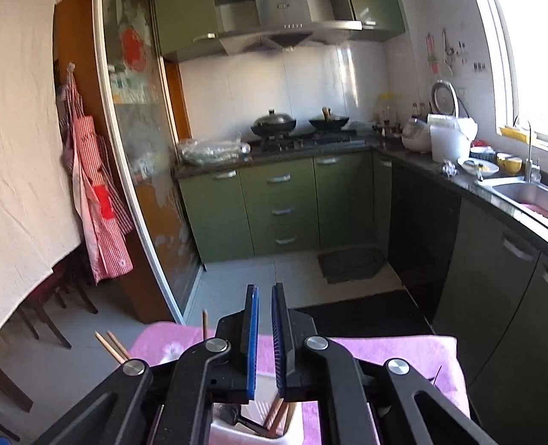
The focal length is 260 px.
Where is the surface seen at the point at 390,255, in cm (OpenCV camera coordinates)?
(74.8, 20.8, 155.4)

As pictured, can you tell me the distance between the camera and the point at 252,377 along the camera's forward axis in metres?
0.071

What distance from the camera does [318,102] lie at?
1.924 m

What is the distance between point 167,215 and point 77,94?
0.866 meters

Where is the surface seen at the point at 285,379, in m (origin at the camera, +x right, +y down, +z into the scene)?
(0.004, 0.046, 0.067)

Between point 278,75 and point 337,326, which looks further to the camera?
point 278,75

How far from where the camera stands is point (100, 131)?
0.943m

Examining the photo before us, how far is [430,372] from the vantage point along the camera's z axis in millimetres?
299

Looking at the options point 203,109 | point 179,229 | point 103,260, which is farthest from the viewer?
point 203,109

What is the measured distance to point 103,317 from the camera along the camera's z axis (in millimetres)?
1498

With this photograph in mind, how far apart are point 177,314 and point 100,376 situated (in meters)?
0.621

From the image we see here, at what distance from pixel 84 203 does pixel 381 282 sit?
1.699 metres

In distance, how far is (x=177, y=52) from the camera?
145.2 centimetres

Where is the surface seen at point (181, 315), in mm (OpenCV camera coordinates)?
(-524, 531, 1375)

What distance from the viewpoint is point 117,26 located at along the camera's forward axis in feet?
2.900

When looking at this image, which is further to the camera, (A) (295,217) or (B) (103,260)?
(A) (295,217)

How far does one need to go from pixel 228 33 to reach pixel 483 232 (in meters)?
1.660

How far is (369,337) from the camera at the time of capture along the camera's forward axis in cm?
116.9

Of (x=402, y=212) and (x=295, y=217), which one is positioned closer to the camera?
(x=402, y=212)

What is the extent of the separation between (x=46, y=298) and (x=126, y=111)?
1259mm

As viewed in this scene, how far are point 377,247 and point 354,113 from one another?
1.092 m

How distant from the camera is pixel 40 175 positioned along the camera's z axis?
75.9cm

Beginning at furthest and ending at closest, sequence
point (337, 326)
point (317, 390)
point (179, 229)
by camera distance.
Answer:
point (179, 229)
point (337, 326)
point (317, 390)
